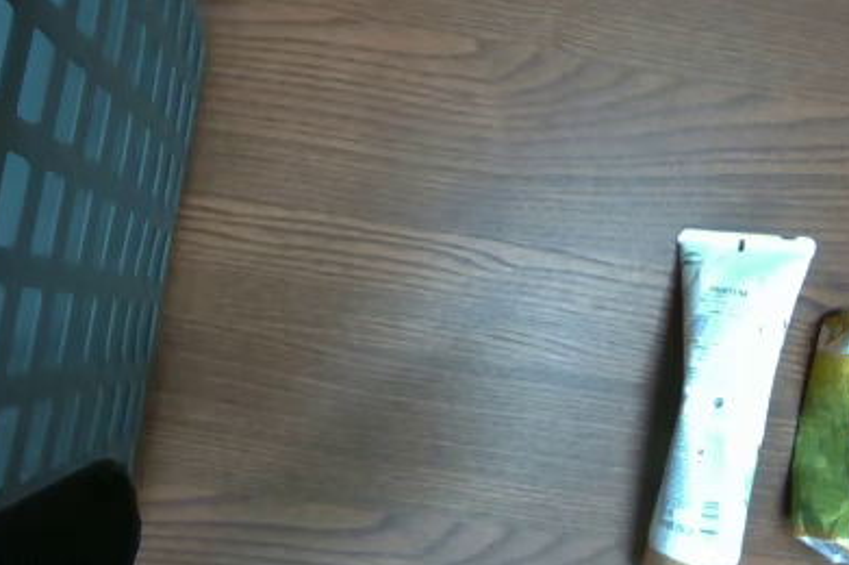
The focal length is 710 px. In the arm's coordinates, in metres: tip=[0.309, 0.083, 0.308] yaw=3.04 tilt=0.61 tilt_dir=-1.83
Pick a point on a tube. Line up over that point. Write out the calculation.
Tube: at (741, 268)
Spot straight below the gripper: (431, 387)
Offset right in the picture ≈ 0.172 m
Offset up in the picture ≈ 0.070 m
Picture right, in the arm's axes = (cos(yaw), sin(yaw)) = (cos(3.04), sin(3.04)) = (-0.995, 0.101)
Picture up, in the arm's axes = (-sin(yaw), cos(yaw)) = (-0.101, -0.995)
Move = offset right × picture right + offset up × picture up = 0.172 × (-0.995, 0.101) + 0.070 × (-0.101, -0.995) = (-0.178, -0.052) m
Goal = tip + move = (0.309, 0.083) + (-0.178, -0.052) = (0.131, 0.031) m
Distance to move = √((-0.178)² + (-0.052)²) = 0.185 m
Lined up already (within 0.02 m)? 0.185 ≥ 0.02, so no
